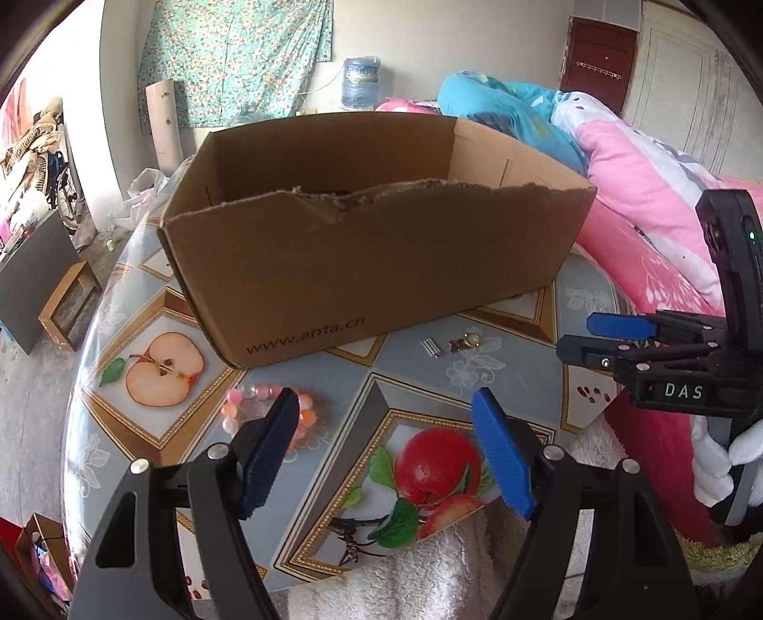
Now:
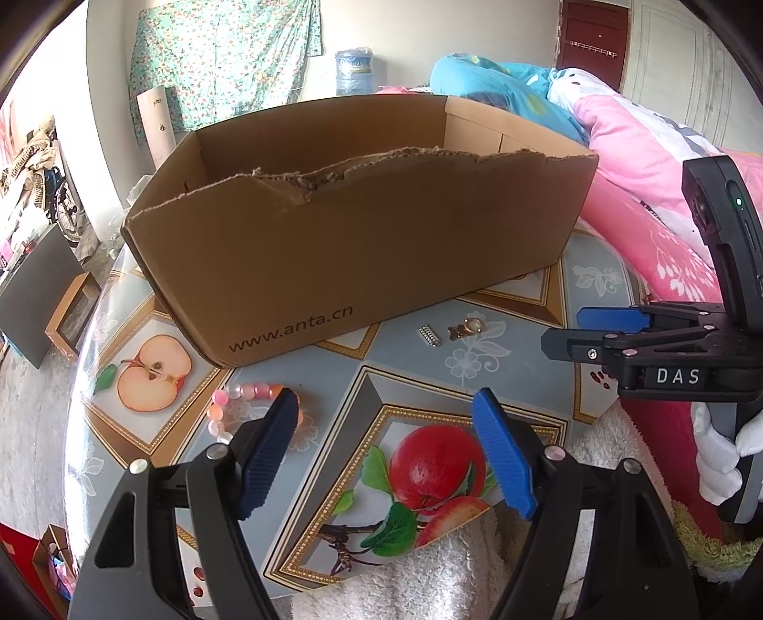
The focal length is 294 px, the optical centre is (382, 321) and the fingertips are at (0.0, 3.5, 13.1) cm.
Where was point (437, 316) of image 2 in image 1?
[439, 330]
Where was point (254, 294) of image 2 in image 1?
[280, 301]
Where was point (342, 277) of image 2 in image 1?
[360, 290]
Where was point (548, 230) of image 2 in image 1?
[545, 254]
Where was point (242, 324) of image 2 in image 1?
[262, 328]
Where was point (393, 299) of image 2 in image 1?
[402, 312]
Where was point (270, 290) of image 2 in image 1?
[295, 298]
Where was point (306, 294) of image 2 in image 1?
[326, 303]
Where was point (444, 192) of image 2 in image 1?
[458, 219]
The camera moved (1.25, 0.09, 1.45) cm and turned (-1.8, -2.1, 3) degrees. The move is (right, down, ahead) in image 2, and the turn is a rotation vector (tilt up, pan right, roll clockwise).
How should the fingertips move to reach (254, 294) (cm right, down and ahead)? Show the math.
In image 1: (280, 301)
Lens distortion: too large to triangulate
Estimated depth ~ 12.9 cm
Right of the camera ~ -6.0 cm
Down from the camera ~ -1.3 cm
From the fingertips = (right, down, depth) - fingertips = (-6.0, -1.3, 12.9) - (0.0, 3.5, 13.1) = (-6.0, -4.8, -0.2) cm
Between the fingers? no
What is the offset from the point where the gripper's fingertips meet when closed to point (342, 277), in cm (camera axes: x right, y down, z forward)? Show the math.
In image 1: (360, 290)
Lens distortion: small
Without the rotation = (360, 290) rotated by (1.8, 2.1, -3) degrees = (369, 282)
Parallax in x = 369 - 342 = 27 px
Pixels from centre = 369 - 382 = -13 px
Depth = (focal length * move right - pixels from centre * move ahead) / parallax = (294 * 1.25 - (-13) * 1.45) / 27 = (367.5 - (-18.85)) / 27 = 386.35 / 27 = 14.3 cm
Right of the camera = (x - centre x) * depth / focal length = (342 - 382) * 14.3 / 294 = -1.9 cm
Down from the camera = (y - centre y) * depth / focal length = (277 - 321) * 14.3 / 294 = -2.1 cm
From the fingertips = (right, down, depth) - fingertips = (-1.9, -2.1, 14.3) - (0.0, 3.5, 13.1) = (-1.9, -5.6, 1.2) cm
Between the fingers? no
